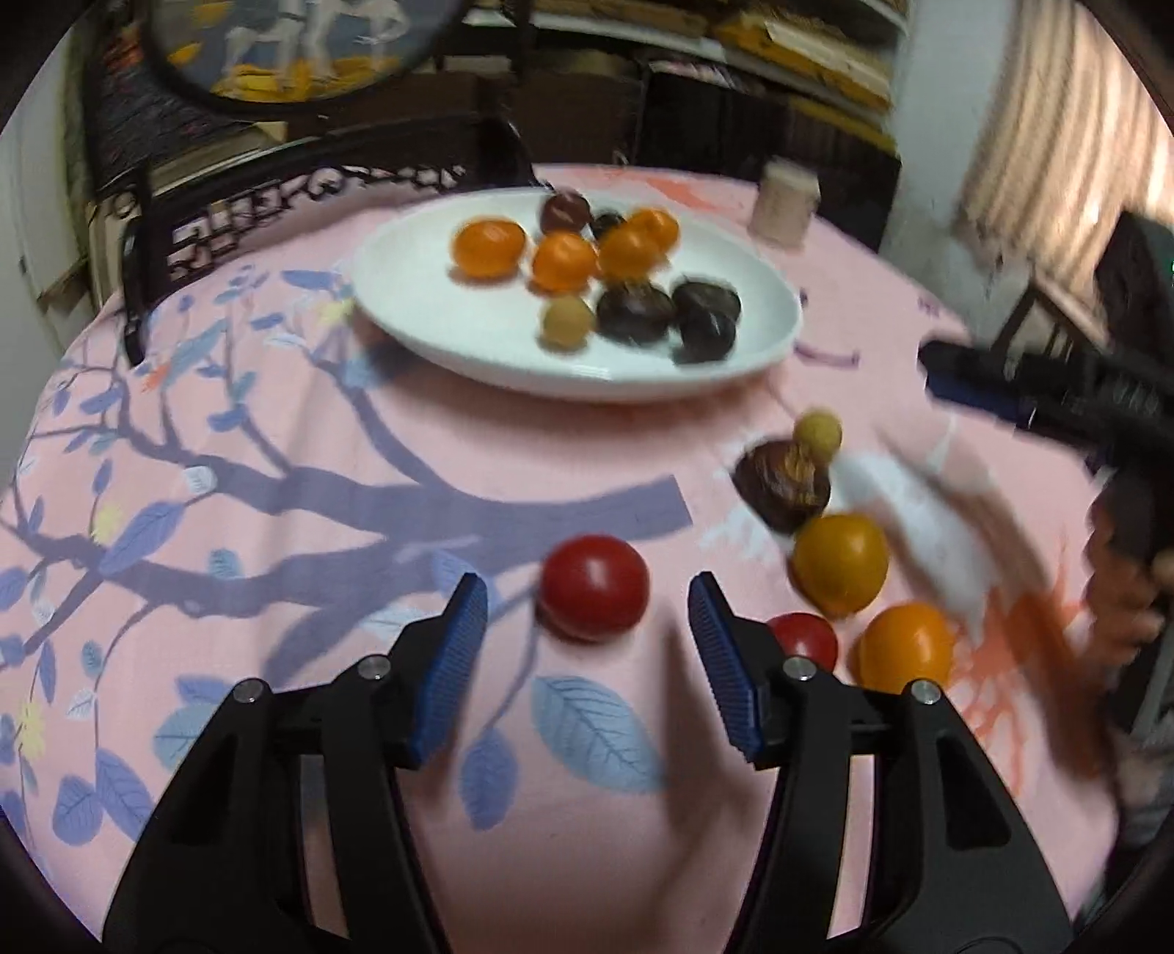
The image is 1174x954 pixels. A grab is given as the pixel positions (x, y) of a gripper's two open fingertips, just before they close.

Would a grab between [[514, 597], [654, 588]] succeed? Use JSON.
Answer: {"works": true}

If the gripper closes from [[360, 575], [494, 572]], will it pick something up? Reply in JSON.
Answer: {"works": false, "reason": "misses"}

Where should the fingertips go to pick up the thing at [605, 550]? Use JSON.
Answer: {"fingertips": [[506, 572], [675, 630]]}

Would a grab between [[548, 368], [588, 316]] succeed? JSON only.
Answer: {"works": false, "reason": "blocked"}

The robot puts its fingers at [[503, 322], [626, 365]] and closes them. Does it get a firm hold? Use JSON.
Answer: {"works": true}

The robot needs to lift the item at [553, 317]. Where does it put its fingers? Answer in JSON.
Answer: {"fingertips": [[515, 328], [617, 351]]}

